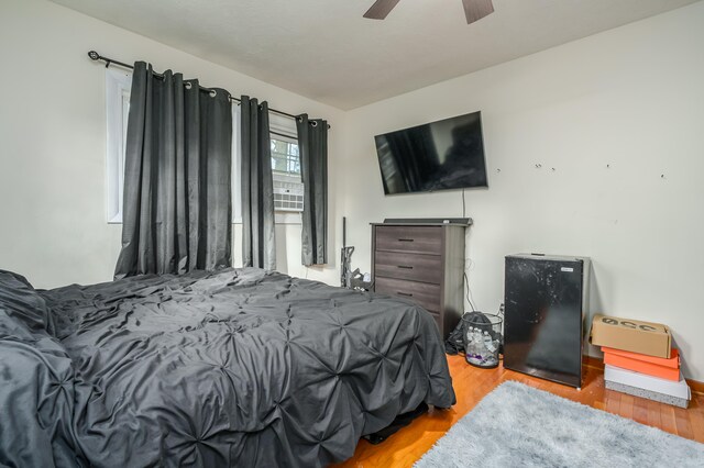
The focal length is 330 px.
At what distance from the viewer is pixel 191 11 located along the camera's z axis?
2.21 m

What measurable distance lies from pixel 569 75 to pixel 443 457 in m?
2.80

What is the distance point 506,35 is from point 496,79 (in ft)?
1.64

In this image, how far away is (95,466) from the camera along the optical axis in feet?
2.45

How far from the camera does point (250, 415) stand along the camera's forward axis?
3.30 ft

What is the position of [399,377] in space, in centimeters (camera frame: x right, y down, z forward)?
(22, 67, 153)

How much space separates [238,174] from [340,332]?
7.19 ft

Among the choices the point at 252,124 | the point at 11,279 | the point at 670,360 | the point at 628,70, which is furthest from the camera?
the point at 252,124

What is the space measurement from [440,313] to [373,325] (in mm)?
1466

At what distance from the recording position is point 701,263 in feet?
6.81

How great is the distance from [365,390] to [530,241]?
2058 mm

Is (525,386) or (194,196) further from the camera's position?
(194,196)

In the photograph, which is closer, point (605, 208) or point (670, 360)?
point (670, 360)

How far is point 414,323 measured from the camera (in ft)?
5.41

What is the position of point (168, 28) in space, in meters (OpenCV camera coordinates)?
(-1.35, -1.52, 2.41)

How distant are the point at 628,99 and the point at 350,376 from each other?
2675mm

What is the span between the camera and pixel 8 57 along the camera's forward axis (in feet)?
6.63

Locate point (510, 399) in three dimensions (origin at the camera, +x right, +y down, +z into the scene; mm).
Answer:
(959, 999, 1980)

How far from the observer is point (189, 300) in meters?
1.81

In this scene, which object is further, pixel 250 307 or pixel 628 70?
pixel 628 70

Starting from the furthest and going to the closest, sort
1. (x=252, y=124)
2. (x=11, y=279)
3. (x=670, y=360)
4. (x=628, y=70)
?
(x=252, y=124), (x=628, y=70), (x=670, y=360), (x=11, y=279)

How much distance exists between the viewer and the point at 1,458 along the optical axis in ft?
2.06

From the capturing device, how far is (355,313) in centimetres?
156
